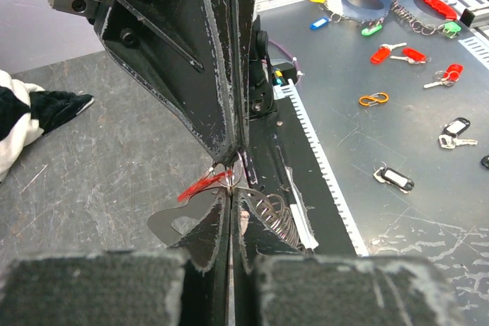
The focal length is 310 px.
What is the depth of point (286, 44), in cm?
67.9
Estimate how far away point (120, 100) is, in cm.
66.0
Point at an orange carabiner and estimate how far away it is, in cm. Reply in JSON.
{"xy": [379, 97], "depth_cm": 54.4}
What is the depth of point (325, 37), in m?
0.672
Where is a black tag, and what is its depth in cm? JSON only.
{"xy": [454, 128], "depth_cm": 47.9}
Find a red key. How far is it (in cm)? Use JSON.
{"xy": [410, 53], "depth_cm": 59.2}
